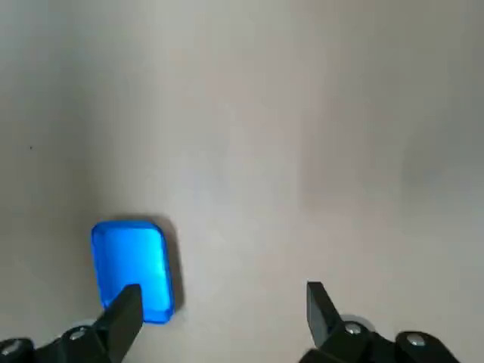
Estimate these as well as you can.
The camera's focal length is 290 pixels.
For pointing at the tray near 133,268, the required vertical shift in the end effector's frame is down.
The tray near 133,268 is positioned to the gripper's left.
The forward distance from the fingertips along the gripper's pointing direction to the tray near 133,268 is 143 millimeters.
